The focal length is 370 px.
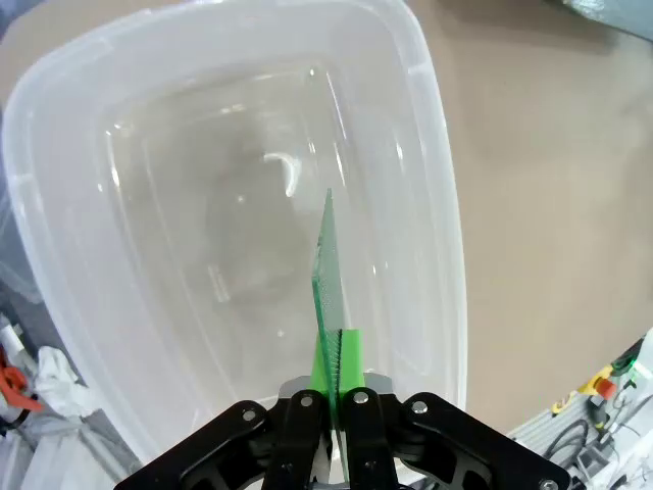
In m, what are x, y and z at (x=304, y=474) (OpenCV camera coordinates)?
(-0.005, 0.052, 0.075)

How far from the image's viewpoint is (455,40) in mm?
257

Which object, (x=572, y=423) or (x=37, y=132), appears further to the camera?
(x=572, y=423)

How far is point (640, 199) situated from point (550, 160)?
21.3 centimetres

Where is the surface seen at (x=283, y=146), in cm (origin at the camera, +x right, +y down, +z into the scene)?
(-3.0, -7.2, 25.0)

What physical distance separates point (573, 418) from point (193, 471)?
37.20 inches

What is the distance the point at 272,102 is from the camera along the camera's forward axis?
0.787 feet

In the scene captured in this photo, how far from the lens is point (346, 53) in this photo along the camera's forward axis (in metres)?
0.210

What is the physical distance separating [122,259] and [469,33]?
12.98 inches

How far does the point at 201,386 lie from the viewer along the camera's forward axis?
0.946 feet

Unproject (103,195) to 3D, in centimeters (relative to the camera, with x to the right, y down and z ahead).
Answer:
(-15.8, -3.9, 22.8)

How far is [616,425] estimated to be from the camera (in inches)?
29.06

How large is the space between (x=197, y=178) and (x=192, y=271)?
0.223ft

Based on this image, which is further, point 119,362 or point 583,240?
point 583,240

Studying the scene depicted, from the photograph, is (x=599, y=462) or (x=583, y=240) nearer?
(x=583, y=240)

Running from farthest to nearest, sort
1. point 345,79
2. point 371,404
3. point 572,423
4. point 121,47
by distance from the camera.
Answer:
1. point 572,423
2. point 345,79
3. point 121,47
4. point 371,404

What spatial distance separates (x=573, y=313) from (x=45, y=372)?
574 mm

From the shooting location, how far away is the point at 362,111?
23.4cm

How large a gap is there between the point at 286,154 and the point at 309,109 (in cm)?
3.6

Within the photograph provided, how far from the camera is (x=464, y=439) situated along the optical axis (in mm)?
82

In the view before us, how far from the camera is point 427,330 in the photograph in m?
0.246

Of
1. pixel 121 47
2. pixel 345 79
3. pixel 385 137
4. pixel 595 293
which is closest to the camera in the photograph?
pixel 121 47

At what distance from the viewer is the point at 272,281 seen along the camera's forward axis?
27.7 centimetres
